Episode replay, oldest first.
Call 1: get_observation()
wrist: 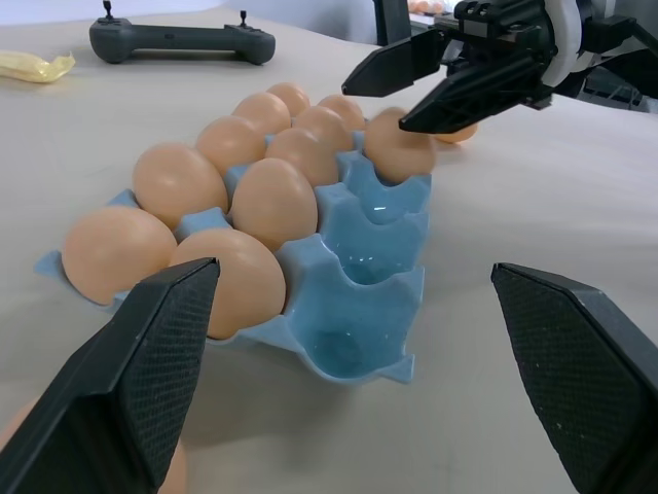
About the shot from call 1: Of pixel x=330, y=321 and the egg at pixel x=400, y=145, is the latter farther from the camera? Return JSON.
{"estimate": true}
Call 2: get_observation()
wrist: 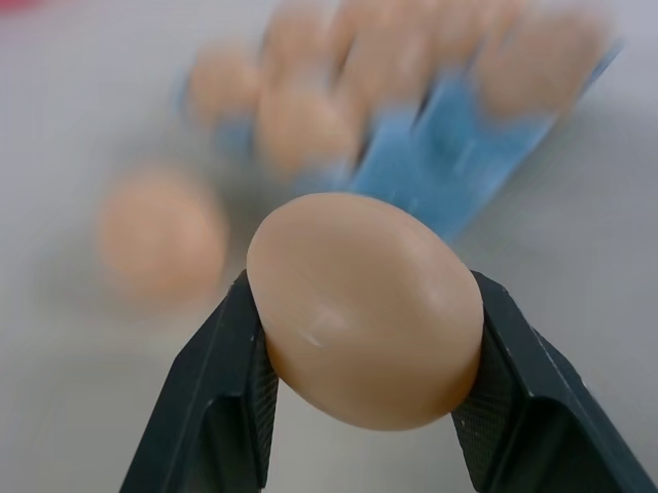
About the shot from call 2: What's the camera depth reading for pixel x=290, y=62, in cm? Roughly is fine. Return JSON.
{"estimate_cm": 20}
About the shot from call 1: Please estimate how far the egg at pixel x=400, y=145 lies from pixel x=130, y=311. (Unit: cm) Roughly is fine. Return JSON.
{"estimate_cm": 20}
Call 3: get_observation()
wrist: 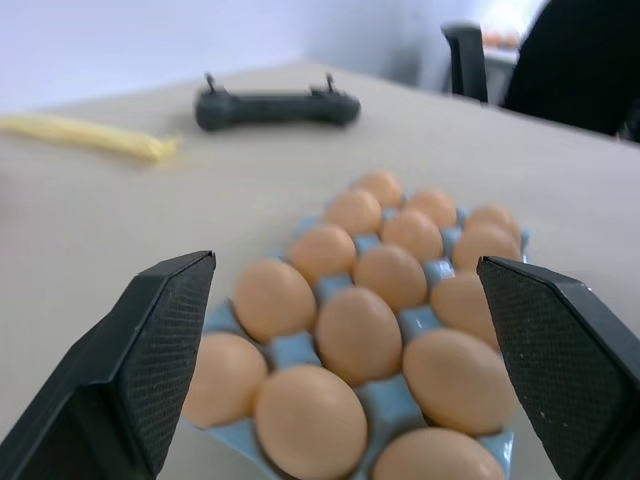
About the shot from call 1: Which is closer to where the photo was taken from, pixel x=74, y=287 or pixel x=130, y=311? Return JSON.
{"estimate": "pixel x=130, y=311"}
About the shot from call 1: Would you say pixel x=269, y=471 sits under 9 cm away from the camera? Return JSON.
{"estimate": false}
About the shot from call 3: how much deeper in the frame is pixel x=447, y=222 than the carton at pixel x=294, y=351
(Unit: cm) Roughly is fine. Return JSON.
{"estimate_cm": 11}
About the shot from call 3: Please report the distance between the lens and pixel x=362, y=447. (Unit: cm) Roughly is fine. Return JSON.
{"estimate_cm": 14}
